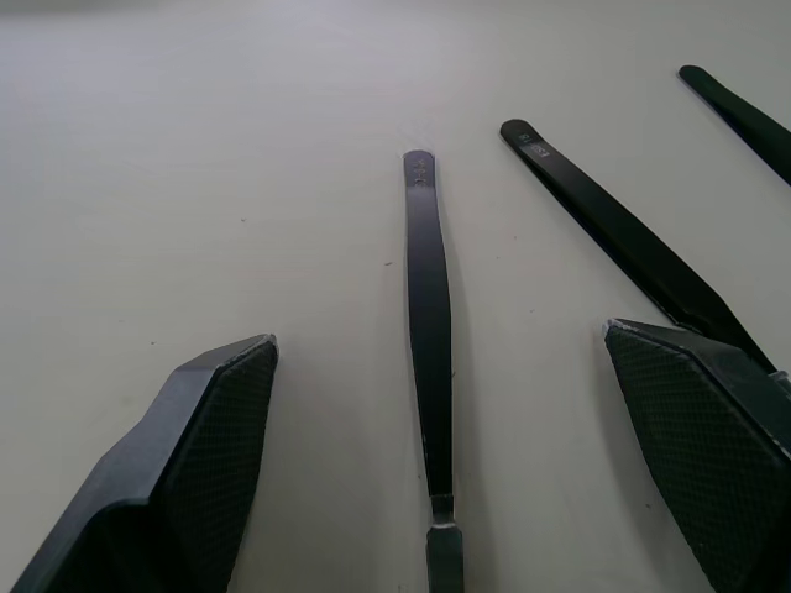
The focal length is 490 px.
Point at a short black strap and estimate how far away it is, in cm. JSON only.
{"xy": [655, 268], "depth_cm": 11.5}
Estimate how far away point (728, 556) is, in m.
0.06
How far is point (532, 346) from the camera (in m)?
0.11
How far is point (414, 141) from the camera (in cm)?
14.9
